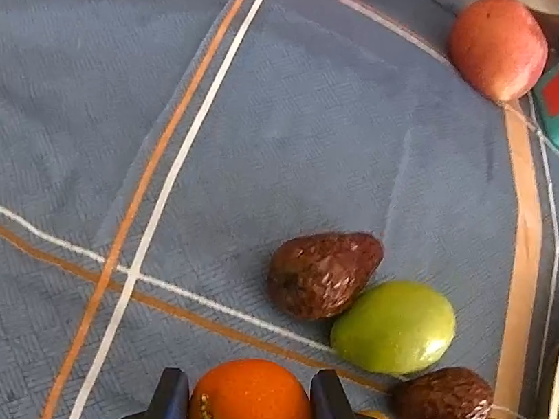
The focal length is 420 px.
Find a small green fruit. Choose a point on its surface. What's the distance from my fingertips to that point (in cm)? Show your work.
Where the fingertips would meet: pixel (242, 377), depth ≈ 13.1 cm
Small green fruit: pixel (399, 325), depth ≈ 14.6 cm
Ahead = object depth - fingertip depth = 14.6 - 13.1 = 1.5 cm
Right of the fingertips ≈ 5.7 cm
Down from the fingertips ≈ -1.4 cm
Total distance = √(ahead² + right² + down²) = √(1.5² + 5.7² + (-1.4)²) = 6.1 cm
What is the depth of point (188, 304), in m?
0.154
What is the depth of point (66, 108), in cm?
15.8
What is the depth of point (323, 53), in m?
0.205
